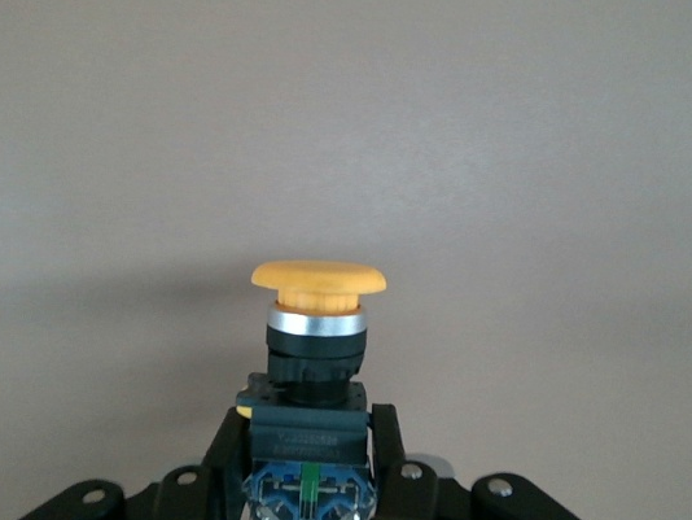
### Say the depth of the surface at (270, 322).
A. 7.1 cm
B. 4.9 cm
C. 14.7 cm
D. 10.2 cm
C

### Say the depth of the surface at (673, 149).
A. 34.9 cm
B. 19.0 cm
A

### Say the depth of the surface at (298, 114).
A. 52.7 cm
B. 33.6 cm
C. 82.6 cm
B

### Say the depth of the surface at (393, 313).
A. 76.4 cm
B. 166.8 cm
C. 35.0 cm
C

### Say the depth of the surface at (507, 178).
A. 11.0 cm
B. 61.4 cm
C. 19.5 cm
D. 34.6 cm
D

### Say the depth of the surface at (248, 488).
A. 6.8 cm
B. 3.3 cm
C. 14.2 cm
C

